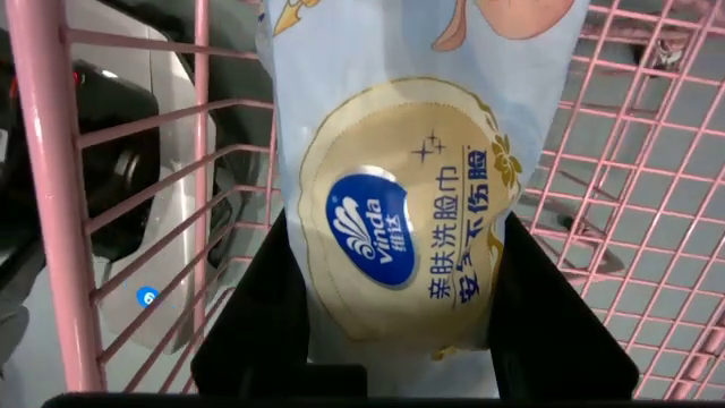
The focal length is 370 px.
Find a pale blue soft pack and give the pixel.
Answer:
[395, 215]

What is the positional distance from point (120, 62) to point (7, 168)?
0.270 metres

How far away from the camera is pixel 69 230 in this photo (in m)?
0.085

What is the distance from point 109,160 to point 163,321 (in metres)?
0.301

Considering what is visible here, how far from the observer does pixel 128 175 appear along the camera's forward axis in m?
0.627

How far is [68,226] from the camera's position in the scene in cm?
8.4

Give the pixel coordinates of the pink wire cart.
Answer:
[135, 194]

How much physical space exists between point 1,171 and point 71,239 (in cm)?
71.6

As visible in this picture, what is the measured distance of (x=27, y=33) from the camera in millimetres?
70

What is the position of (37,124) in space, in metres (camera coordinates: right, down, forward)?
(-0.067, -0.017, 0.075)

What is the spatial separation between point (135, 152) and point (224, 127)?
0.150 metres

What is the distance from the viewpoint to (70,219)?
0.084 meters

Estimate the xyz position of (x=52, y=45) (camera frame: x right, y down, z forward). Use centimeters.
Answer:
(-6.2, -3.3, 7.3)

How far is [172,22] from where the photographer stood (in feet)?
2.190

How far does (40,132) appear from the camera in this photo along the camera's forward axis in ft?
0.248

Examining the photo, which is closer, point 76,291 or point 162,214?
point 76,291

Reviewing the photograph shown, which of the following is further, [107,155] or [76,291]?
[107,155]

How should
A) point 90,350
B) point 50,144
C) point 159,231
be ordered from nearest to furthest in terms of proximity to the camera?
point 50,144 → point 90,350 → point 159,231

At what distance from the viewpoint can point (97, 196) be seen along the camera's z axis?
0.618m
